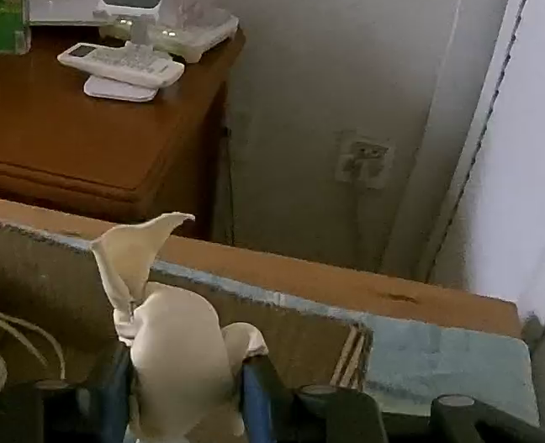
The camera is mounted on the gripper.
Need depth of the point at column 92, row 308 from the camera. Somewhere near 26.3 cm.
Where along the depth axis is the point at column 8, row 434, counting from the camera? It's roughly 7.4 cm from the lens.
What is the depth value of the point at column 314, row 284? 35.3 cm or so.
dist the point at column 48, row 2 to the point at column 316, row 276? About 55.0 cm apart.
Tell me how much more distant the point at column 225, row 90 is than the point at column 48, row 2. Roughly 11.5 cm.
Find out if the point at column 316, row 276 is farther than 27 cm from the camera yes
